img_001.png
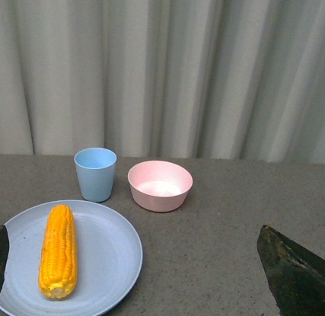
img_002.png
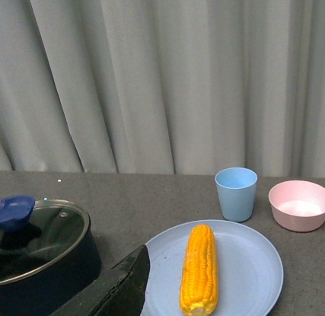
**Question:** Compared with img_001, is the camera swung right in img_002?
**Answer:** No

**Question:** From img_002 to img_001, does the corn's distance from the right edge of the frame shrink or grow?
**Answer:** Grow

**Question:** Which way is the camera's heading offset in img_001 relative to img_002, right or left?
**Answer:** Right

